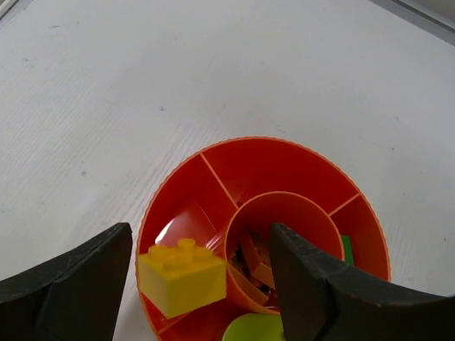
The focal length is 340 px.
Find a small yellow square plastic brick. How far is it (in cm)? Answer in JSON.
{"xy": [182, 278], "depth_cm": 14.8}
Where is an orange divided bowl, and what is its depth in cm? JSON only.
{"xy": [243, 184], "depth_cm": 25.4}
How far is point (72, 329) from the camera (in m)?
0.088
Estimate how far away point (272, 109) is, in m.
0.331
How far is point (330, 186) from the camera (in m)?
0.219
